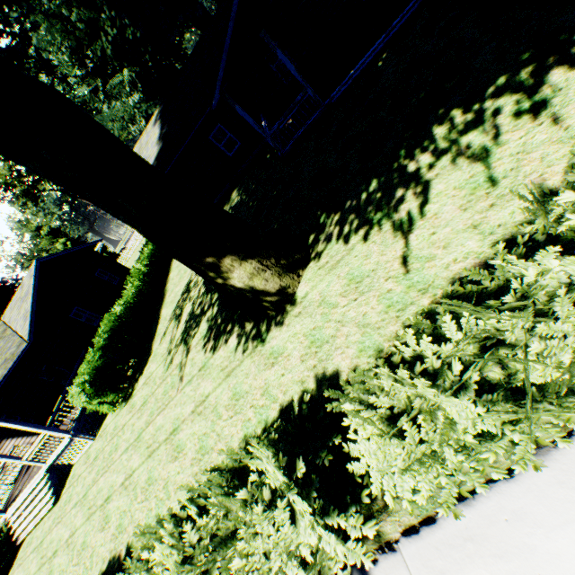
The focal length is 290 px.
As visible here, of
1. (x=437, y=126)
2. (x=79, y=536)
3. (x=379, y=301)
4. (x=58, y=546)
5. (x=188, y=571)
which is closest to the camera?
(x=188, y=571)

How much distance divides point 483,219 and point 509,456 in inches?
129

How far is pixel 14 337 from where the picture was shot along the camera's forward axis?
15742mm

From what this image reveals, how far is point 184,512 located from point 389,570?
309 cm

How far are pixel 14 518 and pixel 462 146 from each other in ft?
79.4

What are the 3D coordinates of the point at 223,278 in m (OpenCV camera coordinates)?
(-1.48, -0.22, 6.63)

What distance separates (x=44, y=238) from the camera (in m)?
51.1

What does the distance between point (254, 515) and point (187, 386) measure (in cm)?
664

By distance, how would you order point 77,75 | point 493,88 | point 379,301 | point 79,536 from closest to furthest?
point 379,301 → point 493,88 → point 79,536 → point 77,75

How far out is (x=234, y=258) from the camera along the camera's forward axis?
255 inches

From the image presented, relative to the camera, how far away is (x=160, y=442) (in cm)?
875

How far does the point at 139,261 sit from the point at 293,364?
57.4 ft

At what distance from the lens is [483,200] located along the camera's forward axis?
460 centimetres

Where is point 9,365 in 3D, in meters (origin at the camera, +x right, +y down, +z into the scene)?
(-12.75, 3.56, 13.18)

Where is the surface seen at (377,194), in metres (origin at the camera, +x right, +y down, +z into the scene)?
(2.12, -2.18, 6.73)

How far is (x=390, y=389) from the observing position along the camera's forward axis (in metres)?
3.19

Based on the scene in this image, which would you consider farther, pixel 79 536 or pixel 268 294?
pixel 79 536

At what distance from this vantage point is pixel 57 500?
44.0 ft

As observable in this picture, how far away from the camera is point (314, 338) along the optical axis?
5.97 m

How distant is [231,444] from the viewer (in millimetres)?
6277

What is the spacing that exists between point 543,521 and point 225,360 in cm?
695

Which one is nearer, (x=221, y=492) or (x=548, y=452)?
(x=548, y=452)

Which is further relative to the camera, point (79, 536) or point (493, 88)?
point (79, 536)
